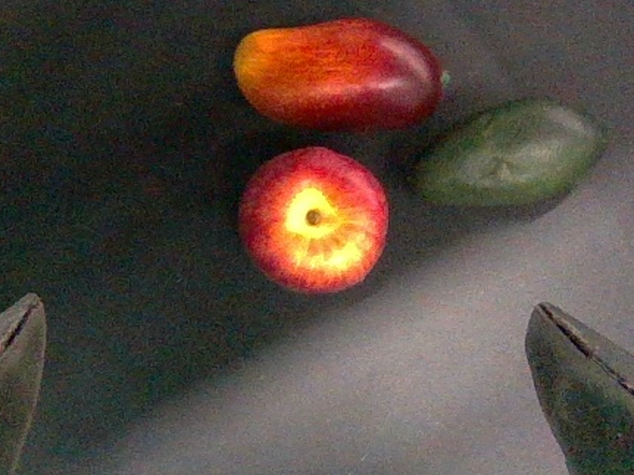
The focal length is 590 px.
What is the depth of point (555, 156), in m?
0.296
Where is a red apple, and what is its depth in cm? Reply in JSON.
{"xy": [314, 218], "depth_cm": 28.8}
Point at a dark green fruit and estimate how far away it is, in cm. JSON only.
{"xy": [509, 152], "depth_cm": 30.0}
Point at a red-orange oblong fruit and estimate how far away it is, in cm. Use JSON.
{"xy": [340, 72], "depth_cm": 33.2}
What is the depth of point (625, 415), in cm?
7.7
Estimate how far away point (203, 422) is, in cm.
33.7
